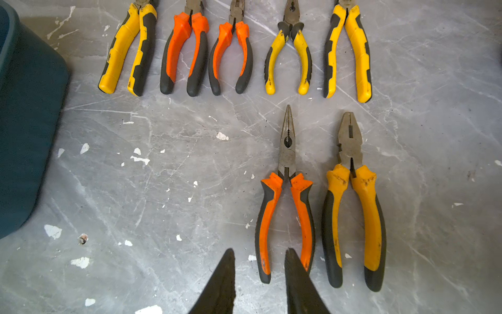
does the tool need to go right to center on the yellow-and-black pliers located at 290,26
Yes

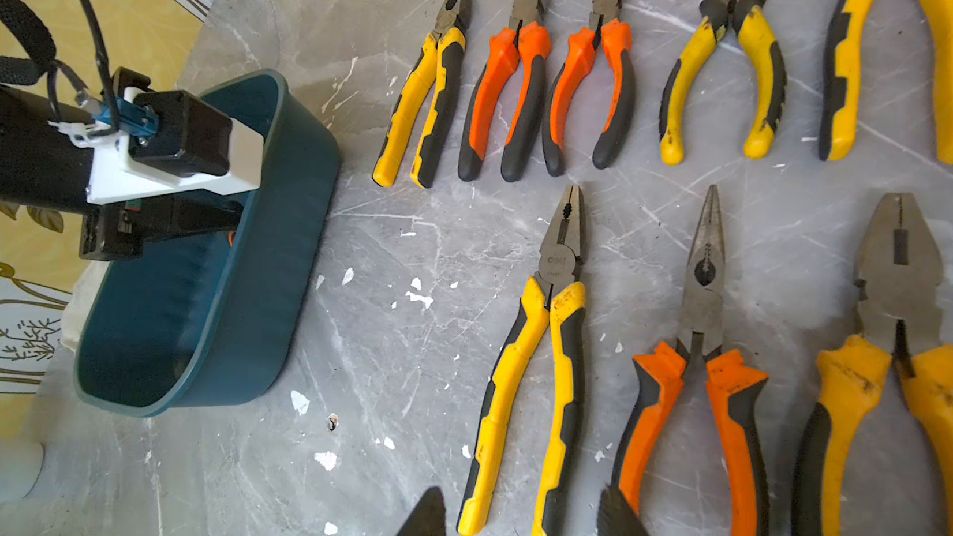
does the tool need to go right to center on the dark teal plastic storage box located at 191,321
No

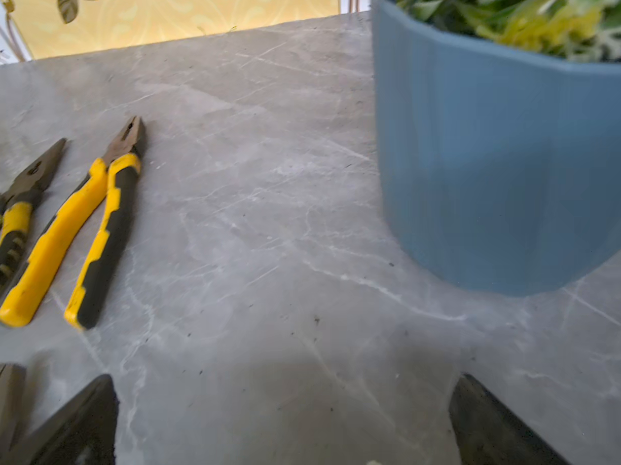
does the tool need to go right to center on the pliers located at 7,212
No

